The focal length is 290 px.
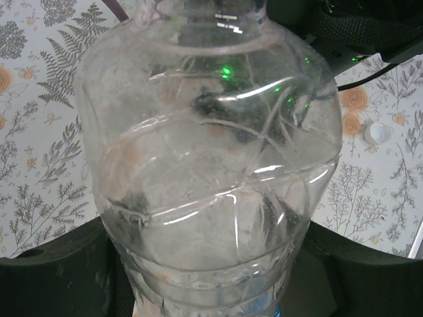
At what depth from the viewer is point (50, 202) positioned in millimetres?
346

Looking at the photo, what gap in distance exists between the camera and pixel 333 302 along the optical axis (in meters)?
0.07

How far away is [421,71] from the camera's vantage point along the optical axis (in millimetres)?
429

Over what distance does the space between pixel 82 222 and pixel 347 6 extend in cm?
33.7

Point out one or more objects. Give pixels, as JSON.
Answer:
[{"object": "plain bottle", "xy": [204, 170]}]

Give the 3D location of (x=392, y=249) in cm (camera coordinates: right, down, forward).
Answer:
(22.9, 11.6, 37.1)

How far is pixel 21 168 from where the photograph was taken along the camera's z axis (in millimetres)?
351

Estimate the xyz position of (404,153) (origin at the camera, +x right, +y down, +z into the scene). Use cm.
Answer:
(26.2, -0.7, 40.0)

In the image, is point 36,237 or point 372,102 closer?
point 36,237

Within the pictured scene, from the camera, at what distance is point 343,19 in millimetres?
139

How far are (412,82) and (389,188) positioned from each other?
0.531 ft

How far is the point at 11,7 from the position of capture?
15.57 inches

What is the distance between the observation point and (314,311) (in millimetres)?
77

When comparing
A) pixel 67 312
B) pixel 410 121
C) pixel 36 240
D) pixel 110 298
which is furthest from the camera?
pixel 410 121

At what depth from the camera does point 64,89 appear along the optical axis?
377 mm

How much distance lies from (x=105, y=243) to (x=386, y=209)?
0.39 m

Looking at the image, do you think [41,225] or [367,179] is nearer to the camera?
[41,225]

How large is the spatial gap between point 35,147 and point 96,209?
0.367 feet
